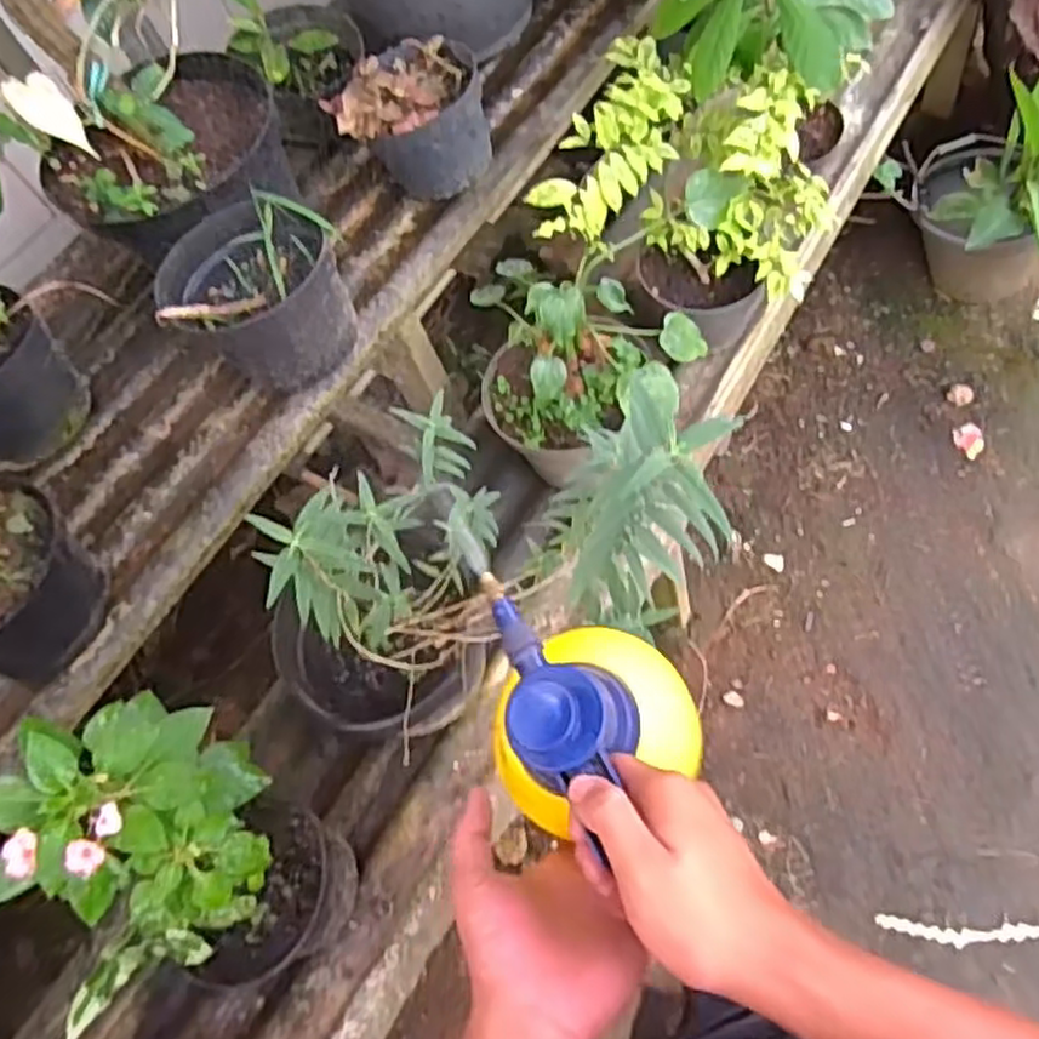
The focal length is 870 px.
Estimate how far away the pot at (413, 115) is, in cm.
112.7
